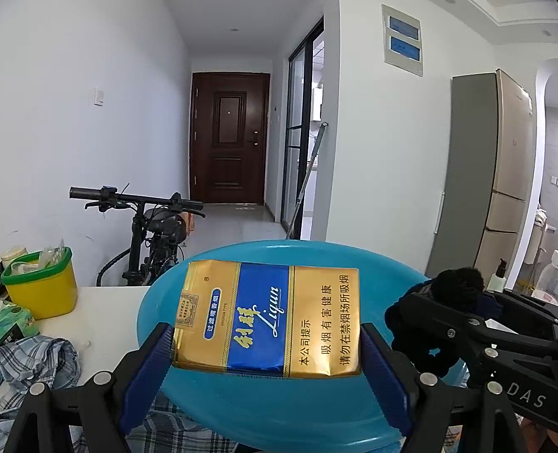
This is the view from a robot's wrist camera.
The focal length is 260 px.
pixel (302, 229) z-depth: 269.6 cm
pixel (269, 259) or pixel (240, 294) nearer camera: pixel (240, 294)
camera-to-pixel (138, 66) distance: 131.6 cm
